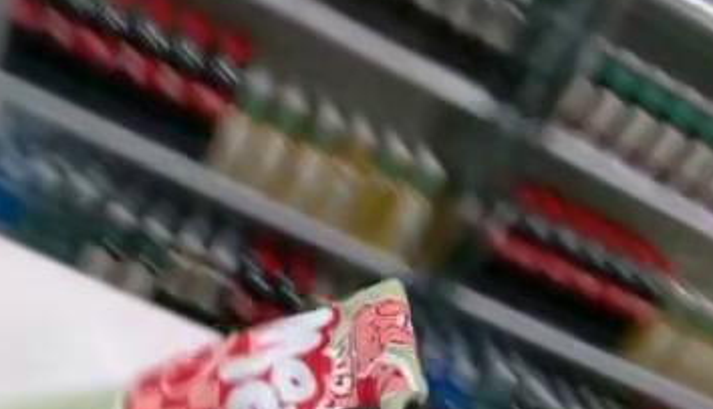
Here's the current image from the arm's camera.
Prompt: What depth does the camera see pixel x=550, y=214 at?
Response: Looks like 134.6 cm.

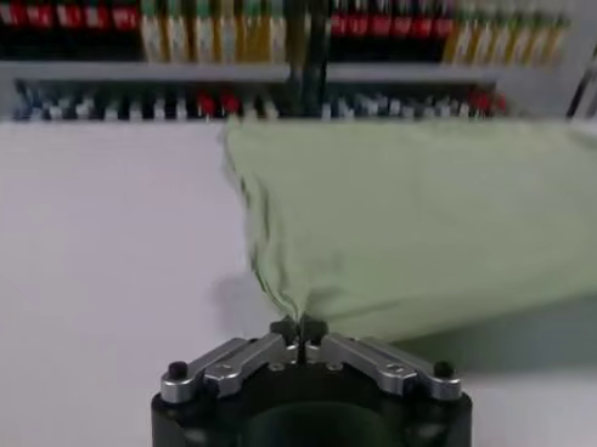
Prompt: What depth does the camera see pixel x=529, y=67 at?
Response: Looks like 142.7 cm.

